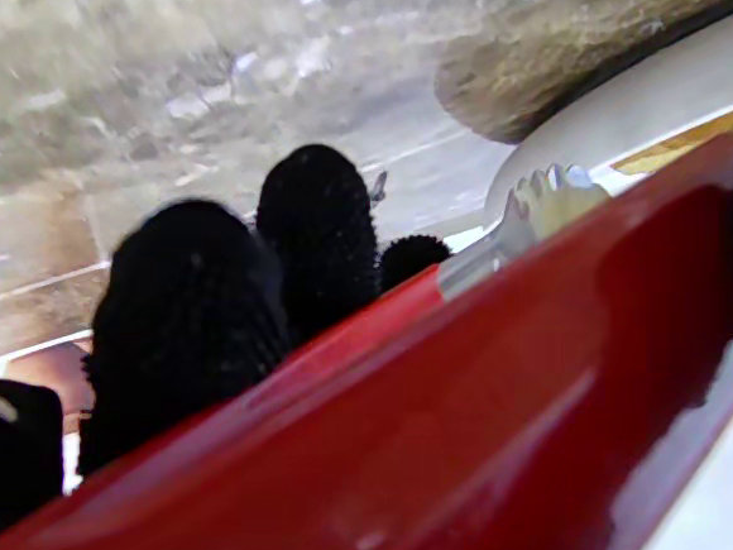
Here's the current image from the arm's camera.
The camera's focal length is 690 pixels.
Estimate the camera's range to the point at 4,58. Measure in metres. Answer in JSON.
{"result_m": 0.131}
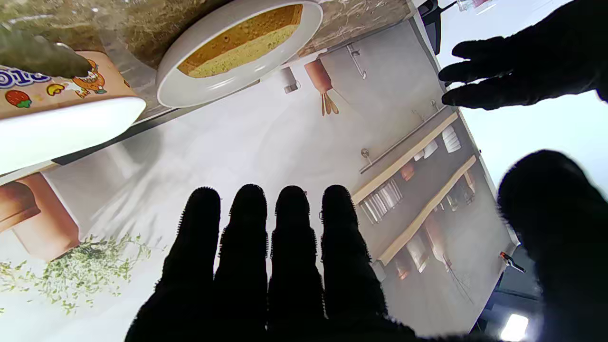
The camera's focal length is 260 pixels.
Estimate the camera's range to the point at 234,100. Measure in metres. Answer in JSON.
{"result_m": 0.699}
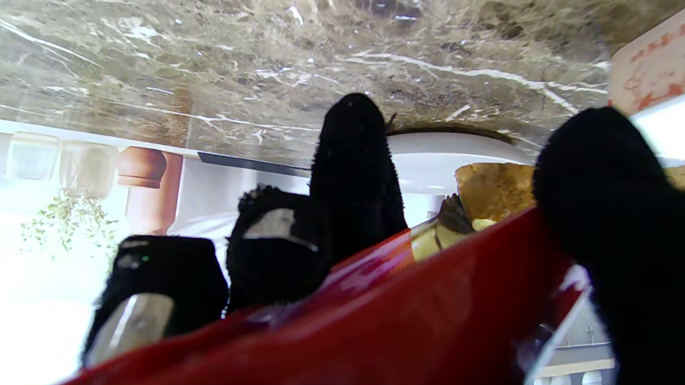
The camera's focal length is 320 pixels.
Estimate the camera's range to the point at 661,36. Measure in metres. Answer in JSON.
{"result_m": 0.177}
